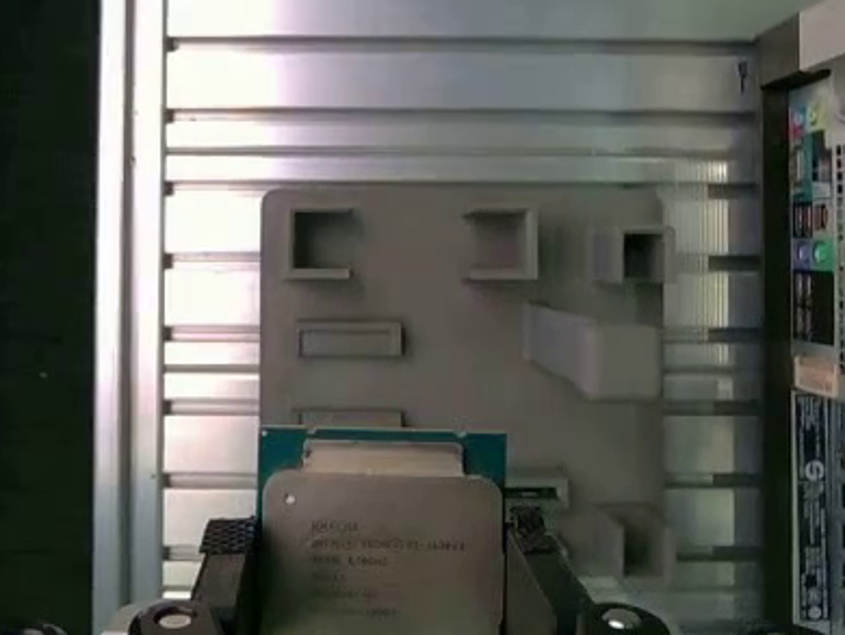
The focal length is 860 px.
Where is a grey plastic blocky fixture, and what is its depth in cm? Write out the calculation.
Location: (607, 360)
Endpoints: (584, 393), (598, 323)
Size in the image = √((598 - 584)² + (393 - 323)²) = 71 px
Physical size ≈ 2.8 cm
Distance from the camera = focal length × physical size / size in the image = 860 × 2.8 / 71 = 33.9 cm
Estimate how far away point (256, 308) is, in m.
0.473
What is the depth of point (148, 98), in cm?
47.7
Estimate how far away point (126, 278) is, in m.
0.473
